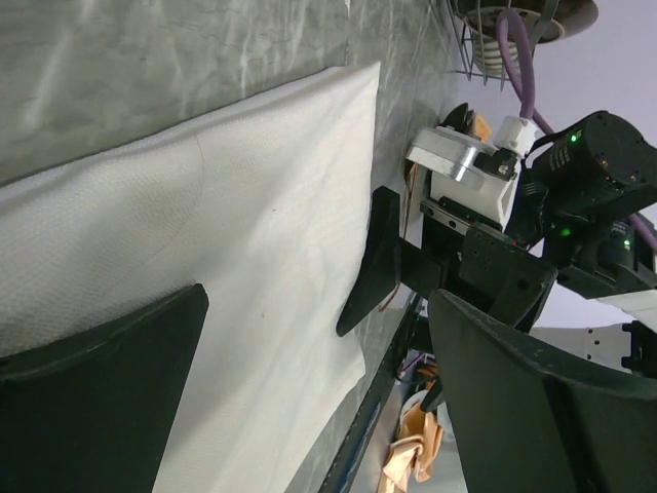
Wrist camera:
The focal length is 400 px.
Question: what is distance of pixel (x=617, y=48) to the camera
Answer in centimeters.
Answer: Somewhere near 67.4 cm.

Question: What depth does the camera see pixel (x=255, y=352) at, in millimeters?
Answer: Its depth is about 206 mm.

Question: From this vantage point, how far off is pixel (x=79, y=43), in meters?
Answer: 0.095 m or so.

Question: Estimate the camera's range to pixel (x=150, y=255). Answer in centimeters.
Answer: Around 12.6 cm.

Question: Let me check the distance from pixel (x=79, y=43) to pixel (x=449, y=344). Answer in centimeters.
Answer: Estimated: 12.7 cm.

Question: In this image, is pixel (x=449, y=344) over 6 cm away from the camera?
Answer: Yes.

